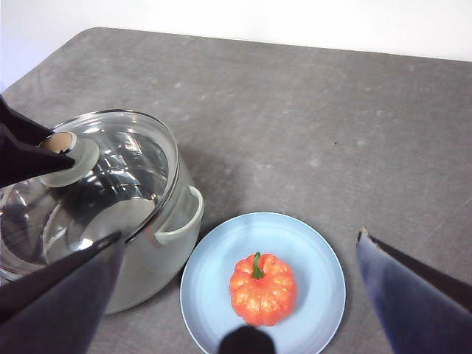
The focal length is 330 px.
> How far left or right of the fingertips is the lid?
26.3cm to the left
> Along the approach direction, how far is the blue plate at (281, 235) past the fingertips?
Around 28.5cm
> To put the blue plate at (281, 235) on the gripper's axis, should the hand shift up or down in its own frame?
Down
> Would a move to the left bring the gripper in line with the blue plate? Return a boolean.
False
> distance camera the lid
Around 45.5cm
